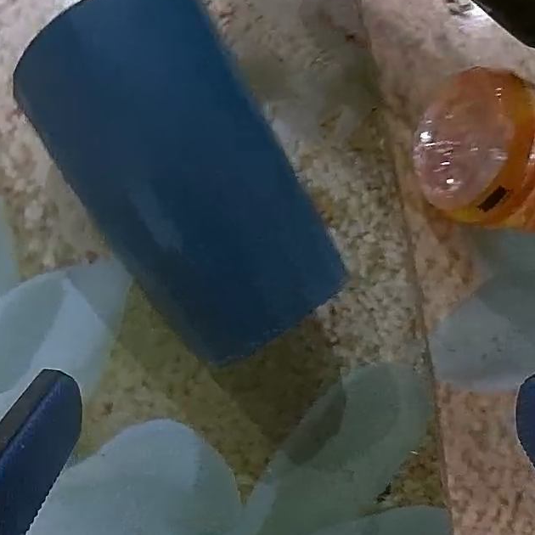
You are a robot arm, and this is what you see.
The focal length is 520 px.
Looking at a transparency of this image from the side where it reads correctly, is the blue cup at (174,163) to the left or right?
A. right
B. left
B

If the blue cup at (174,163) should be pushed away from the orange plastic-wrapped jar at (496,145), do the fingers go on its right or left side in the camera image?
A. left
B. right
B

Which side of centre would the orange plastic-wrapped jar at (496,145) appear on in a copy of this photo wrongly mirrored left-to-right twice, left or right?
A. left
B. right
B

